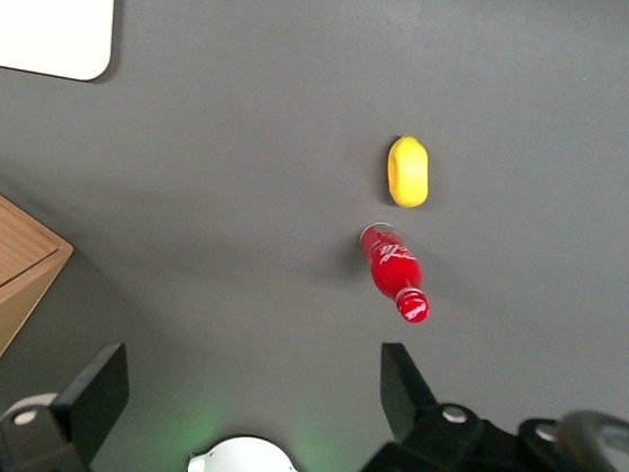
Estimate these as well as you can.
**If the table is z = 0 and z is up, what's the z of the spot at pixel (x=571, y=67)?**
It's 0 millimeters up.

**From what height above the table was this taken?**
It's 544 millimeters up.

